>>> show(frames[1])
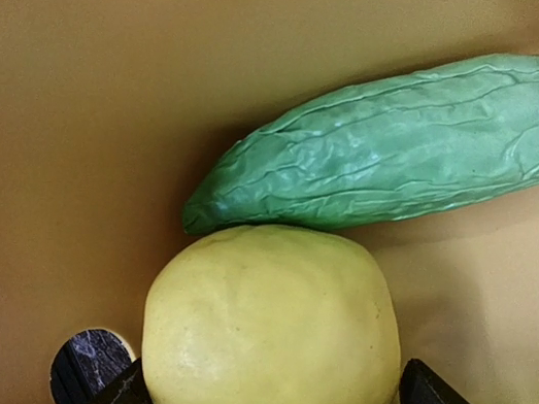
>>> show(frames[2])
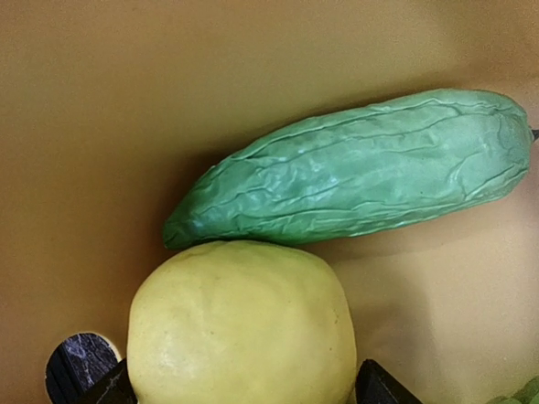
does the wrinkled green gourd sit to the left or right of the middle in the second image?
right

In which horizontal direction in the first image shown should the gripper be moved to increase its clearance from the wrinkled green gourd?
left

